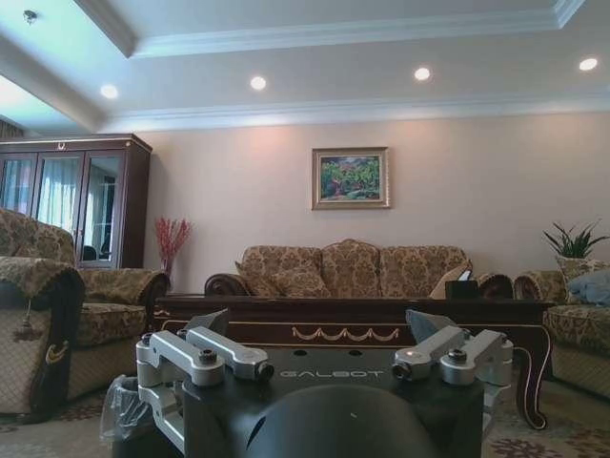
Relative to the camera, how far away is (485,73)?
344.2cm

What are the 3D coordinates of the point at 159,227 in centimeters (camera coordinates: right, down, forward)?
(-141.3, -3.9, 374.6)

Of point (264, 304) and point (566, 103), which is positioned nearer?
point (264, 304)

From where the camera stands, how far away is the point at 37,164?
3.81 metres

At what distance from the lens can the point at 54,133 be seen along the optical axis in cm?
429.4

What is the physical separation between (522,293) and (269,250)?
2093 millimetres

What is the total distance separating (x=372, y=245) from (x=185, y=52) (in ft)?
7.78

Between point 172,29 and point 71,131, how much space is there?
6.635 ft

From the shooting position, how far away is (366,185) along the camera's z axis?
3.82 metres

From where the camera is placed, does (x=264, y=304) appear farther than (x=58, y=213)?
No

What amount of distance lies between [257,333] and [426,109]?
3.21 metres

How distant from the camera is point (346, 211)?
3.81 metres

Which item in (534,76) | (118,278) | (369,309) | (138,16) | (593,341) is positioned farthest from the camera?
(534,76)

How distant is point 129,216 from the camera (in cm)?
371.1

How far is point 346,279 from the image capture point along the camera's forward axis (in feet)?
11.07

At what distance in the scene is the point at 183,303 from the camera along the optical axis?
1638mm

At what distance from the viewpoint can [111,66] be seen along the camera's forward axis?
335.5cm

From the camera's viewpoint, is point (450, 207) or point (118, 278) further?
point (450, 207)

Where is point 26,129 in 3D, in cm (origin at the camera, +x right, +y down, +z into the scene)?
(-311.1, -116.1, 420.0)

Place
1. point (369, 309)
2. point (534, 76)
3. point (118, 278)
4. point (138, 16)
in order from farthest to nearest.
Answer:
point (534, 76) > point (138, 16) > point (118, 278) > point (369, 309)

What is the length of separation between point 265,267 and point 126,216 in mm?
1483

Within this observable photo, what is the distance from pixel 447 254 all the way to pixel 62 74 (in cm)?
394.6

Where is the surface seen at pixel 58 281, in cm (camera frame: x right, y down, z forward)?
(-101.2, 21.2, 155.1)
